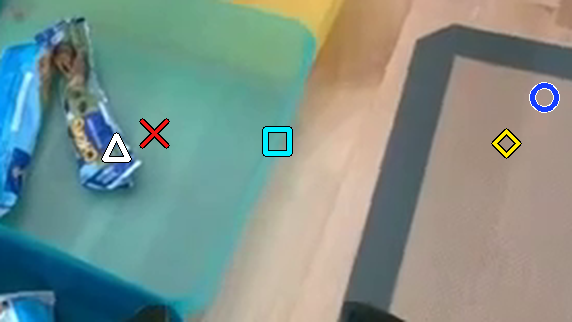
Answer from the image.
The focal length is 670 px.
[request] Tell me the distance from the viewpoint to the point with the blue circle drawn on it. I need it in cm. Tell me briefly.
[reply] 47.0 cm, roughly.
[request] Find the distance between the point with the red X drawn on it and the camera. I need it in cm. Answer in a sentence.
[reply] That's 44.7 cm.
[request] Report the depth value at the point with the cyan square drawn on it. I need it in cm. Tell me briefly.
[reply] Depth: 44.7 cm.
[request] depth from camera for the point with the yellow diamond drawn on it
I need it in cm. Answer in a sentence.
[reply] It's 45.3 cm away.
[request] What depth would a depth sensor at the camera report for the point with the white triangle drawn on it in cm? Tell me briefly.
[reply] Roughly 41.8 cm.
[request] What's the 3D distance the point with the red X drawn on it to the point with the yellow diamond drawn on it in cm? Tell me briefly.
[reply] Around 22.6 cm.
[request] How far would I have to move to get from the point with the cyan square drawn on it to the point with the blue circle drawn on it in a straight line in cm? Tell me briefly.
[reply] ~17.4 cm
